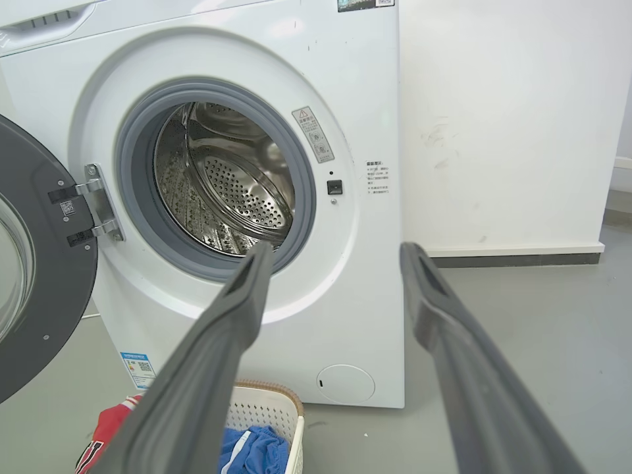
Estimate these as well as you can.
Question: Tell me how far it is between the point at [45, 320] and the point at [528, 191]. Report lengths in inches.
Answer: About 47.6 in.

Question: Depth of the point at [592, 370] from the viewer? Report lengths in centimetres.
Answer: About 67.4 cm.

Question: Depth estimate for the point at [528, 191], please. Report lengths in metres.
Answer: About 0.976 m.

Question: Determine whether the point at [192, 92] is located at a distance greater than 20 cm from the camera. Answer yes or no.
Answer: Yes.

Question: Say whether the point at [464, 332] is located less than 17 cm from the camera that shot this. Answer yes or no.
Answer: Yes.

